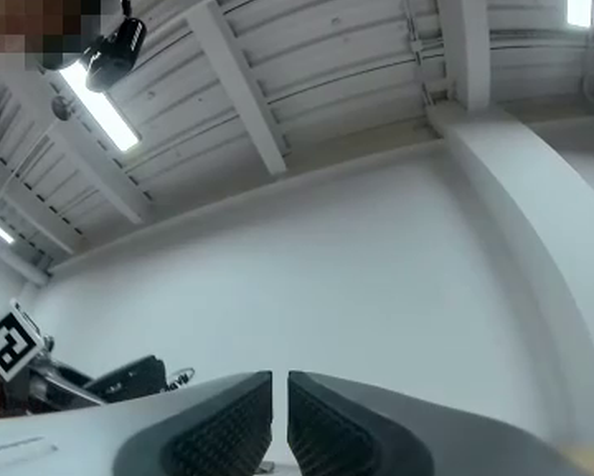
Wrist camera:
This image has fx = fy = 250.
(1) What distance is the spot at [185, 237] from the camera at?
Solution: Close to 7.1 feet.
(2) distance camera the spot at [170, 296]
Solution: It's roughly 5.9 feet from the lens.
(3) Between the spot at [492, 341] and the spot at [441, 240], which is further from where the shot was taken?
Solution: It would be the spot at [441, 240].
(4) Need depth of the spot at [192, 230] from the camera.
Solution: Its depth is about 7.2 feet.
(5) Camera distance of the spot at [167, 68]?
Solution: I'd estimate 5.2 feet.
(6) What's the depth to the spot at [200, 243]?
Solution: About 6.7 feet from the camera.
